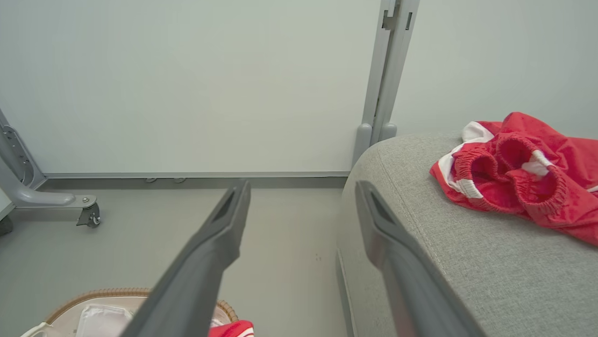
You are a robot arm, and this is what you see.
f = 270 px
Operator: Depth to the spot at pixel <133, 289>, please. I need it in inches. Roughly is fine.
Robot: 16
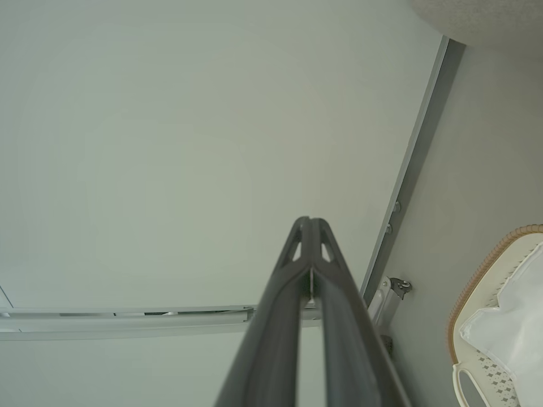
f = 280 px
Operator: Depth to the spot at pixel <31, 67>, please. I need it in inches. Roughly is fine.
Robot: 23
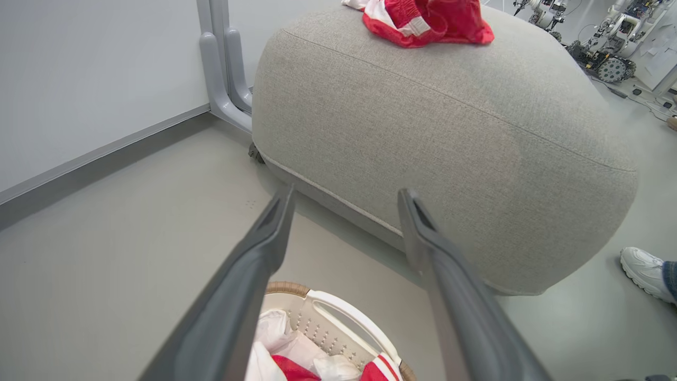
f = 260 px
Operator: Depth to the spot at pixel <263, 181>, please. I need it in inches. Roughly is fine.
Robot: 23
